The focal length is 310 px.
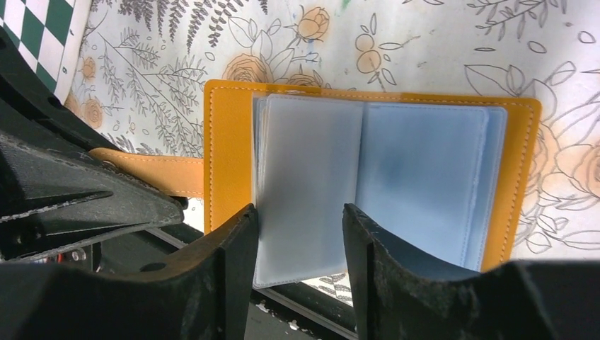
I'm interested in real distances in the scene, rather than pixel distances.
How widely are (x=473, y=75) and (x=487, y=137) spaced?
3.0cm

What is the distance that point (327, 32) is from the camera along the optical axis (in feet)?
0.543

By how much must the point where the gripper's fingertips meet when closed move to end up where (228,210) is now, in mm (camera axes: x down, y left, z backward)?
(1, 37, -7)

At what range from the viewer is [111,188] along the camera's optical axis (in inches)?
5.64

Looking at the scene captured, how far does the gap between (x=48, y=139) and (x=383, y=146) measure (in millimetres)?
154

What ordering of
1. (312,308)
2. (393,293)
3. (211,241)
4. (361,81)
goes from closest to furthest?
(393,293) < (211,241) < (361,81) < (312,308)

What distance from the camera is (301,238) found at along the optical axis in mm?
152

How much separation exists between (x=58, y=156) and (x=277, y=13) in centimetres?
13.4

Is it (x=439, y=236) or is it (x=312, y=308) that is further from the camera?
(x=312, y=308)

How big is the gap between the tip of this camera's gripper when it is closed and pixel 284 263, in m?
0.027

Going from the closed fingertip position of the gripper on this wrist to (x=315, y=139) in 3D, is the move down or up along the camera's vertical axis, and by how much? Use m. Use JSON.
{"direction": "up", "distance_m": 0.034}

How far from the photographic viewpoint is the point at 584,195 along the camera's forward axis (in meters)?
0.127

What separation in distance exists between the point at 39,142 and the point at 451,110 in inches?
7.06

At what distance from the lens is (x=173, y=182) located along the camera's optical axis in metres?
0.156

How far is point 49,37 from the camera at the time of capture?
0.286 metres

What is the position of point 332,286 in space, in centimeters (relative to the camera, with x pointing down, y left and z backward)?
(7.0, -1.9, -18.9)

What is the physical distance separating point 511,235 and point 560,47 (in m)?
0.081

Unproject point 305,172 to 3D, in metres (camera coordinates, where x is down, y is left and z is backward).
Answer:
(-0.001, -0.001, -0.145)

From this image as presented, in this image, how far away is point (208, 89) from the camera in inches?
5.63

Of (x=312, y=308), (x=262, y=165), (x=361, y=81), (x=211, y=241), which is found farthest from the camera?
(x=312, y=308)

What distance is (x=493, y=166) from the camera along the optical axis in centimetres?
13.0

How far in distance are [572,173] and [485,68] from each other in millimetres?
57

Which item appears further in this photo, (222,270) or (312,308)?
(312,308)

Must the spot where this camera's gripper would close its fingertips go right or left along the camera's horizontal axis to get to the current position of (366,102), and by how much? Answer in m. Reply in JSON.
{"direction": "right", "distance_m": 0.034}

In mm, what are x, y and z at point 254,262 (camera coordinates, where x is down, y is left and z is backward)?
(38, 21, -131)

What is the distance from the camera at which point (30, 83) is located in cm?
14.6

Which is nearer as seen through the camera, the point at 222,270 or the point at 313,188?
the point at 222,270
